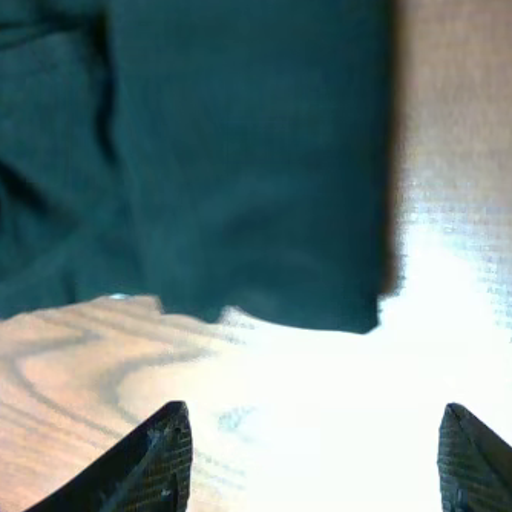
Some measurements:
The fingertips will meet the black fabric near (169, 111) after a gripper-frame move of 75 millimeters to the left, 35 millimeters up and 187 millimeters forward.
